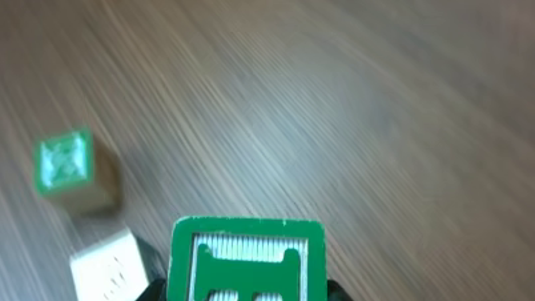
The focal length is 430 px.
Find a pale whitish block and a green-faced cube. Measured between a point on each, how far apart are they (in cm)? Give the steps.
Pale whitish block: at (109, 271), depth ≈ 18.2 cm
Green-faced cube: at (248, 263), depth ≈ 8.4 cm
Difference in the image plane ≈ 6.6 cm
Depth difference = 18.2 − 8.4 = 9.8 cm
Distance = √(difference in the image plane² + depth difference²) = √(6.6² + 9.8²) = 11.8 cm
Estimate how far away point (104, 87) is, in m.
0.272
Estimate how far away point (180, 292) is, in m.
0.082
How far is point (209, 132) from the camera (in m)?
0.240
